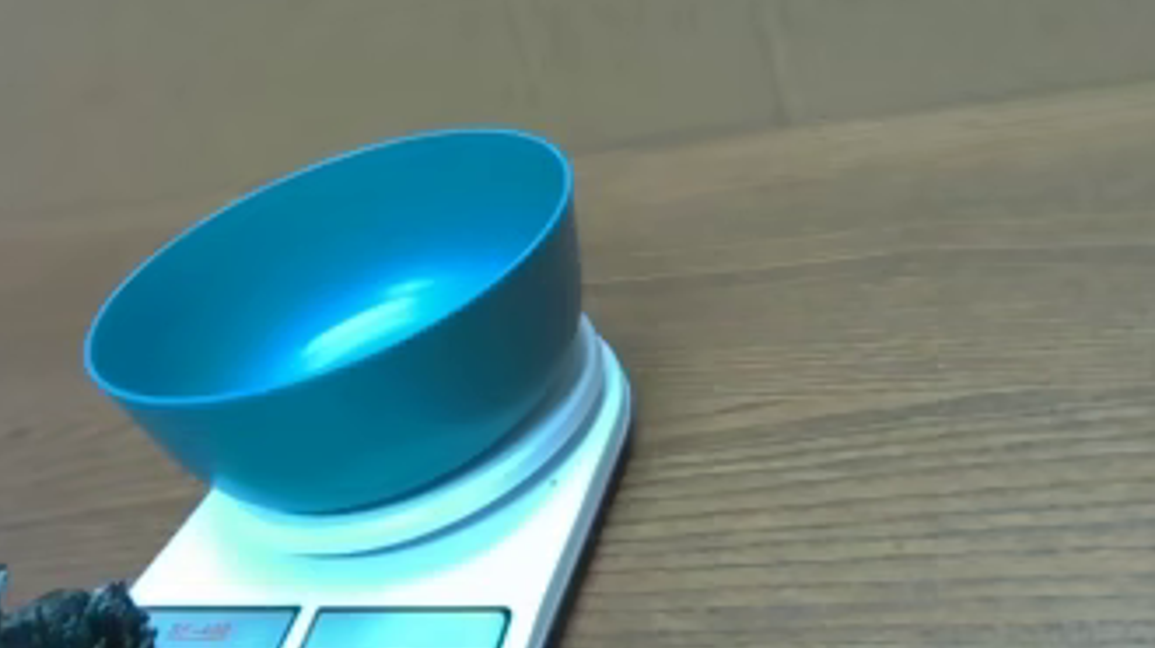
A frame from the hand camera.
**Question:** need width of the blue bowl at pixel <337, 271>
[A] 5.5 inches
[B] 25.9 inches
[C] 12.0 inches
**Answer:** [A]

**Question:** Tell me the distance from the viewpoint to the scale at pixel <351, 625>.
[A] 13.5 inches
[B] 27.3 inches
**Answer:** [A]

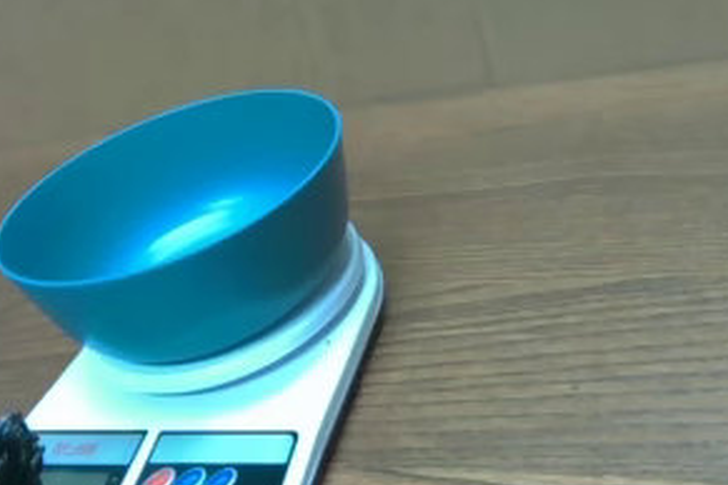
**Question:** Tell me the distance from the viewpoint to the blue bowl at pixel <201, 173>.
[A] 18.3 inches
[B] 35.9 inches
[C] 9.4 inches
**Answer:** [A]

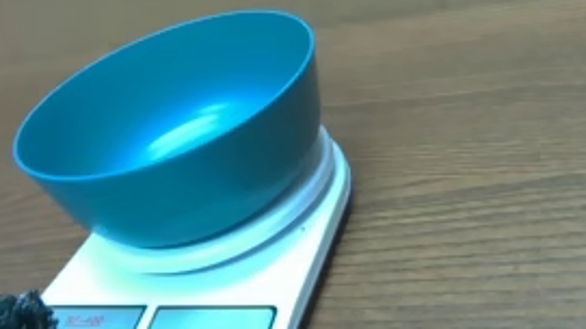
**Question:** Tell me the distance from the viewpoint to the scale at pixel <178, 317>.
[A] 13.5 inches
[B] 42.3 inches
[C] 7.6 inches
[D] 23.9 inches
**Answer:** [A]

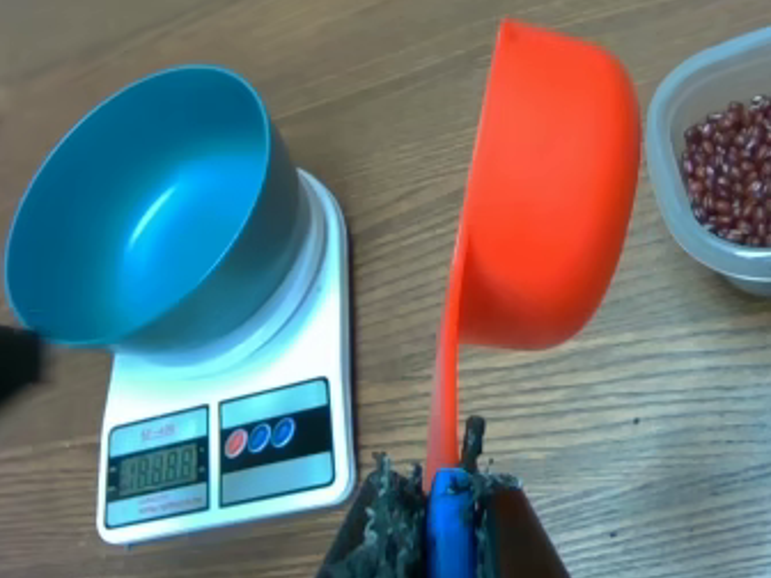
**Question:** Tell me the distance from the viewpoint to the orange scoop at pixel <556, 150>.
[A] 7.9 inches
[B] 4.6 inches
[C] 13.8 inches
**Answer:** [B]

